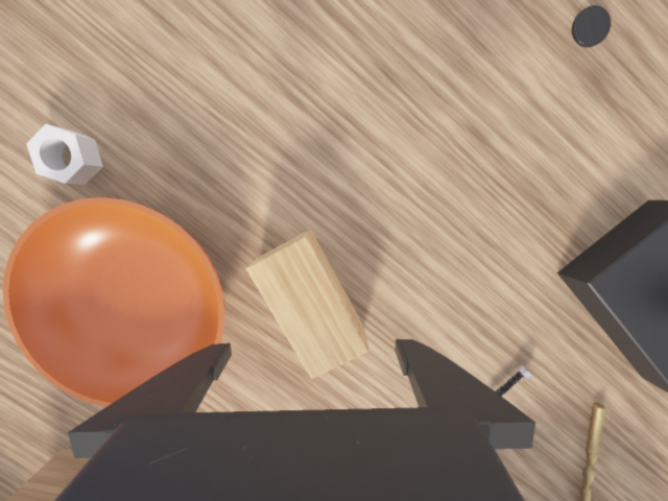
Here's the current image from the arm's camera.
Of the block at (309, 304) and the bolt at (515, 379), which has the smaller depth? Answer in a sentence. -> Of the block at (309, 304) and the bolt at (515, 379), the lower depth value goes to the block.
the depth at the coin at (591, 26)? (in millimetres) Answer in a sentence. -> From where the picture was taken, the coin at (591, 26) is about 158 mm away.
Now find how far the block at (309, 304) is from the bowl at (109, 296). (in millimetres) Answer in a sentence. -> The distance separating the bowl at (109, 296) and the block at (309, 304) is roughly 122 mm.
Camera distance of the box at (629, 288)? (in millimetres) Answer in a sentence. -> The picture puts the box at (629, 288) at a depth of 158 mm.
